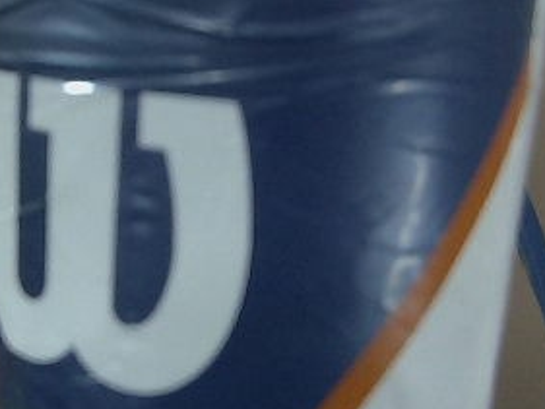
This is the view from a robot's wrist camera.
distance camera to the spot at column 282, row 285 = 9.5 centimetres
distance camera to the spot at column 107, row 303 = 9.6 centimetres
direct distance the spot at column 334, row 12–the spot at column 32, row 239 = 4.1 centimetres
